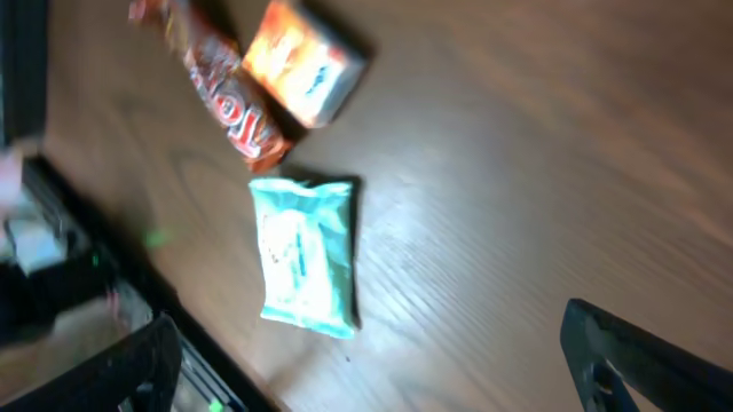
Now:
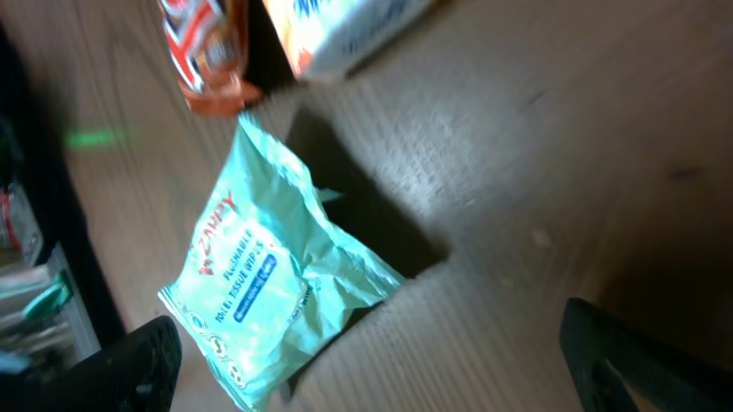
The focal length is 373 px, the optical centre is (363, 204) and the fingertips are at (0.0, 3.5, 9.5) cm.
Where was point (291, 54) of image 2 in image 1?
[307, 118]
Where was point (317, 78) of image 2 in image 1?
[319, 126]
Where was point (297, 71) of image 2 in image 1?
[311, 125]
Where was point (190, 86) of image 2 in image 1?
[251, 156]
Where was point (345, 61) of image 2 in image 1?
[328, 114]
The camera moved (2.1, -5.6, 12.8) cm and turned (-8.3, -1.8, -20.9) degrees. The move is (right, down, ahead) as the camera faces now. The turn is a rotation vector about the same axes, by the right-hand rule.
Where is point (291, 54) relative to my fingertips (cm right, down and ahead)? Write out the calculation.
In image 1: (307, 118)
Lens distortion: small
Corrected for the turn = (307, 118) rotated by (8.3, 1.8, 20.9) degrees = (362, 47)
Parallax in x = 362 - 291 = 71 px
Pixels from centre = 362 - 363 = -1 px
Depth = (focal length · move right - pixels from centre · move ahead) / parallax = (373 · 2.1 - (-1) · 12.8) / 71 = (783.3 - (-12.8)) / 71 = 796.1 / 71 = 11.2 cm
Right of the camera = (x - centre x) · depth / focal length = (291 - 363) · 11.2 / 373 = -2.2 cm
Down from the camera = (y - centre y) · depth / focal length = (54 - 204) · 11.2 / 373 = -4.5 cm
From the fingertips = (right, down, depth) - fingertips = (-2.2, -4.5, 11.2) - (0.0, 3.5, 9.5) = (-2.2, -8.0, 1.7) cm
Between the fingers? no
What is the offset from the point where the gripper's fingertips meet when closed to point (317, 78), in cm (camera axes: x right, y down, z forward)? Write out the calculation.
In image 1: (319, 126)
Lens distortion: small
Corrected for the turn = (319, 126) rotated by (8.3, 1.8, 20.9) degrees = (371, 60)
Parallax in x = 371 - 317 = 54 px
Pixels from centre = 371 - 363 = 8 px
Depth = (focal length · move right - pixels from centre · move ahead) / parallax = (373 · 2.1 - 8 · 12.8) / 54 = (783.3 - 102.4) / 54 = 680.9 / 54 = 12.6 cm
Right of the camera = (x - centre x) · depth / focal length = (317 - 363) · 12.6 / 373 = -1.6 cm
Down from the camera = (y - centre y) · depth / focal length = (78 - 204) · 12.6 / 373 = -4.3 cm
From the fingertips = (right, down, depth) - fingertips = (-1.6, -4.3, 12.6) - (0.0, 3.5, 9.5) = (-1.6, -7.8, 3.1) cm
Between the fingers? no
